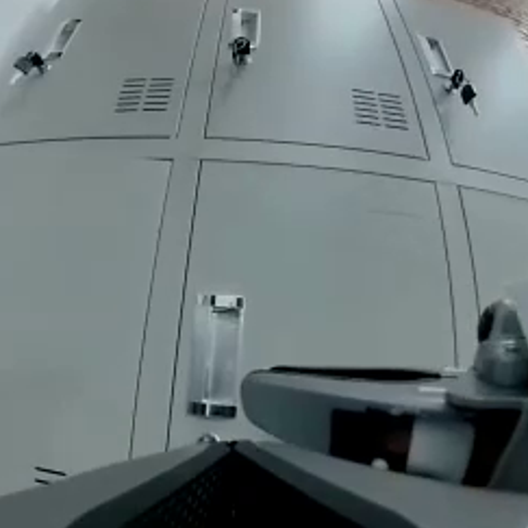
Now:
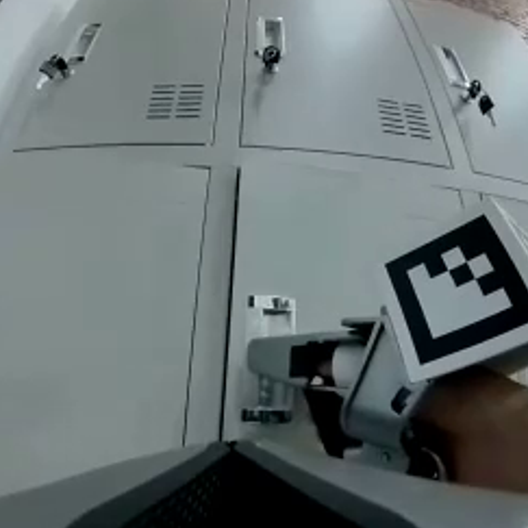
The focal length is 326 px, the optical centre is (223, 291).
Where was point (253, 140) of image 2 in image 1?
[218, 131]
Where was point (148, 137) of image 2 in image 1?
[116, 131]
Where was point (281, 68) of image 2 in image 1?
[253, 60]
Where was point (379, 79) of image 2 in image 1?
[357, 70]
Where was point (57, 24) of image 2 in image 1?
[41, 19]
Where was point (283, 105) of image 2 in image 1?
[252, 97]
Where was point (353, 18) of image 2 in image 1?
[336, 10]
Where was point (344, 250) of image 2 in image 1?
[305, 244]
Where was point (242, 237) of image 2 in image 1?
[200, 230]
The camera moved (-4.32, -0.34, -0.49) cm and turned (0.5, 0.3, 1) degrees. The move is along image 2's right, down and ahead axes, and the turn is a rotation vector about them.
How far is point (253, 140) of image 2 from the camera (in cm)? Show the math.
Match in image 1: (218, 131)
Lens distortion: too large to triangulate
Depth by eye ≈ 35.0 cm
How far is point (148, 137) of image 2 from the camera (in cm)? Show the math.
Match in image 1: (116, 131)
Lens distortion: too large to triangulate
Depth by eye ≈ 35.4 cm
